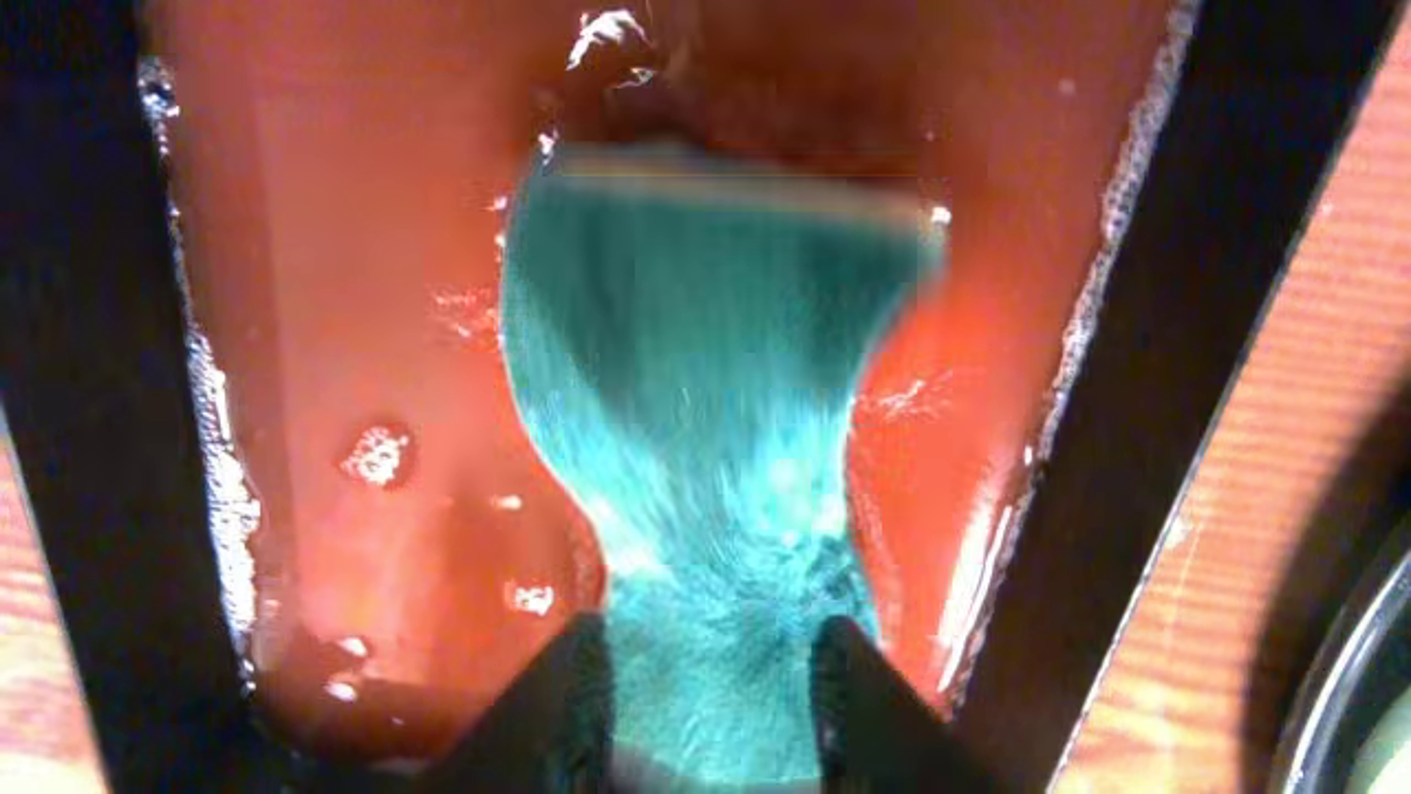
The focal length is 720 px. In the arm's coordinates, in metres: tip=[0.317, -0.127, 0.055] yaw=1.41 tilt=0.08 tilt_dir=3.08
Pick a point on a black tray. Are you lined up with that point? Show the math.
Black tray: pixel (95, 389)
Spot straight below the gripper: (703, 571)
Error right in the picture ~ -0.109 m
Error up in the picture ~ 0.020 m
Picture right, in the arm's axes = (cos(yaw), sin(yaw)) = (cos(1.41), sin(1.41)) = (0.160, 0.987)
Picture up, in the arm's axes = (-sin(yaw), cos(yaw)) = (-0.987, 0.160)
Move = error right * picture right + error up * picture up = -0.109 * (0.160, 0.987) + 0.020 * (-0.987, 0.160) = (-0.037, -0.104) m
New position = tip + move = (0.317, -0.127) + (-0.037, -0.104) = (0.280, -0.231) m
Distance to move = sqrt((-0.037)**2 + (-0.104)**2) = 0.110 m
Lined up (within 0.02 m)? 0.110 >= 0.02, so no
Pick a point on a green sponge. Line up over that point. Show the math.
Green sponge: pixel (713, 276)
Spot straight below the gripper: (703, 571)
Error right in the picture ~ 0.001 m
Error up in the picture ~ 0.045 m
Picture right, in the arm's axes = (cos(yaw), sin(yaw)) = (cos(1.41), sin(1.41)) = (0.160, 0.987)
Picture up, in the arm's axes = (-sin(yaw), cos(yaw)) = (-0.987, 0.160)
Move = error right * picture right + error up * picture up = 0.001 * (0.160, 0.987) + 0.045 * (-0.987, 0.160) = (-0.044, 0.008) m
New position = tip + move = (0.317, -0.127) + (-0.044, 0.008) = (0.273, -0.119) m
Distance to move = sqrt((-0.044)**2 + 0.008**2) = 0.045 m
Lined up to begin with (within 0.02 m)? 0.045 >= 0.02, so no
